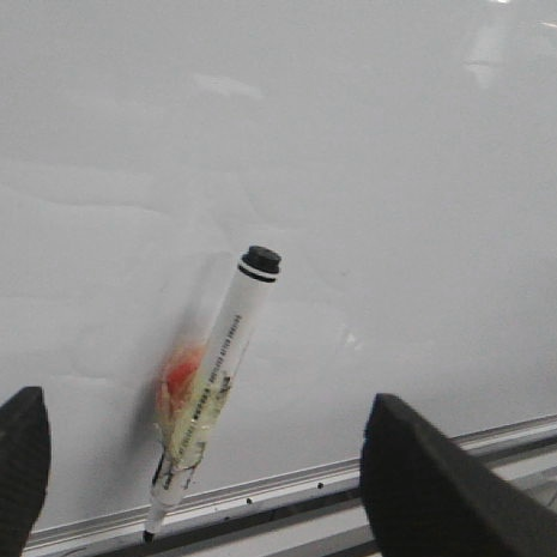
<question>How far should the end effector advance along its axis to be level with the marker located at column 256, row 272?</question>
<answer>95 millimetres</answer>
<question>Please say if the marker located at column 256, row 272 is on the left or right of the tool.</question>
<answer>right</answer>
